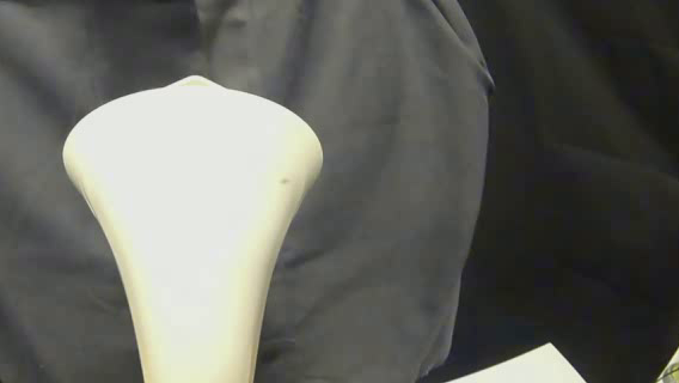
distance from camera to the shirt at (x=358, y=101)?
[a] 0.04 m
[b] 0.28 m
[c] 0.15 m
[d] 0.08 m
b
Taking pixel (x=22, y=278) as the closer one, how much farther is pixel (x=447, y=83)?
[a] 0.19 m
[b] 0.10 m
b
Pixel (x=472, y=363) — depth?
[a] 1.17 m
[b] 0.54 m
a
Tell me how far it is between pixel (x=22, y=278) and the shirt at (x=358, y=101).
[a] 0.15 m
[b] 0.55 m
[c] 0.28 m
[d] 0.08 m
c
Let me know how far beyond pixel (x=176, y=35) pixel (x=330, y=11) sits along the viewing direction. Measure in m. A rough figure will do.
0.05 m
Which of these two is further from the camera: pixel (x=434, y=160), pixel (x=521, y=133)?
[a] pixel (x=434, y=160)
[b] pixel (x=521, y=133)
b
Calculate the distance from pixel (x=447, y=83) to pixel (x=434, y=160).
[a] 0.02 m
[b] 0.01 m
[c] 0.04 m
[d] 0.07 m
d
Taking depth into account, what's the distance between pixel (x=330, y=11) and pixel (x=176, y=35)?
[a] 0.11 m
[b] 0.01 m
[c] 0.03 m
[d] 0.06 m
a
